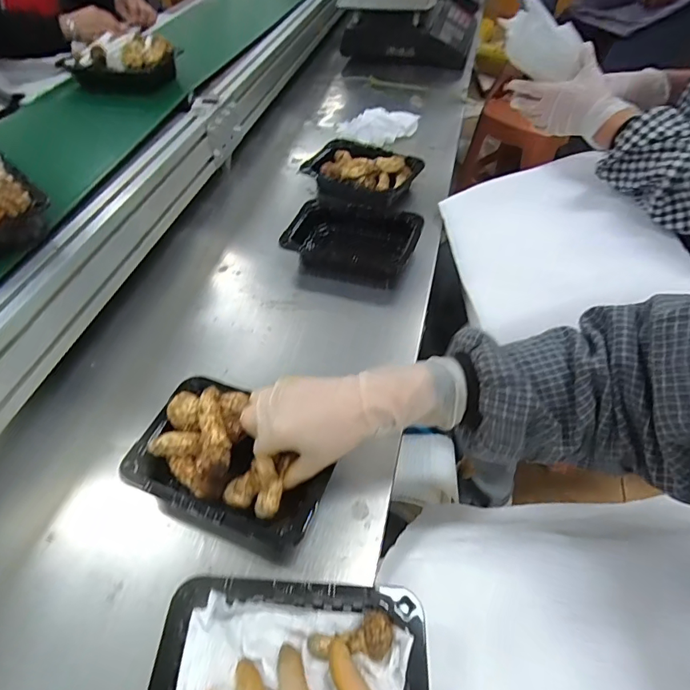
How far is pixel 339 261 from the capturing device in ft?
2.154

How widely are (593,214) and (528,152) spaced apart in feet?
3.202

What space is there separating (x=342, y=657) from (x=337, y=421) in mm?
163

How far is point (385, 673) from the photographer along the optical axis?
0.320 metres

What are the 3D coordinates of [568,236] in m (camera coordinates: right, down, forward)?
(0.318, -0.154, 0.639)

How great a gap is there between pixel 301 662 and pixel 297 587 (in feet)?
0.159

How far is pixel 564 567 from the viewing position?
1.197 feet

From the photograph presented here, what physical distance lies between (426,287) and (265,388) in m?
0.301

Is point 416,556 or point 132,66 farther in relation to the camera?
point 132,66

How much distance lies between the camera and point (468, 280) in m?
0.630

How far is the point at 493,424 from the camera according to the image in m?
0.344

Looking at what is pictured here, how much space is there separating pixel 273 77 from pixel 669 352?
46.50 inches

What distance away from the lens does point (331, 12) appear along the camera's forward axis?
3.984 feet

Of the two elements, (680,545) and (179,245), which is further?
(179,245)

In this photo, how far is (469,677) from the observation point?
0.322m

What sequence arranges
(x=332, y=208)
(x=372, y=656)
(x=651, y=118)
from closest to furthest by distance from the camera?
(x=372, y=656) < (x=651, y=118) < (x=332, y=208)

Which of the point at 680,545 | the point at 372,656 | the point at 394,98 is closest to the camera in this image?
the point at 372,656

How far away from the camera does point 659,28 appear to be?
1.052m

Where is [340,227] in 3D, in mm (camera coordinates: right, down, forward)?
(-7, -184, 704)

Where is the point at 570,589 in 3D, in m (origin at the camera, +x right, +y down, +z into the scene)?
(0.174, 0.189, 0.347)

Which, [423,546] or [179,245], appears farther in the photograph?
[179,245]

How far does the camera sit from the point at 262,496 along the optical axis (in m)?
0.397

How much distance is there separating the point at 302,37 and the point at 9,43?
0.888 metres
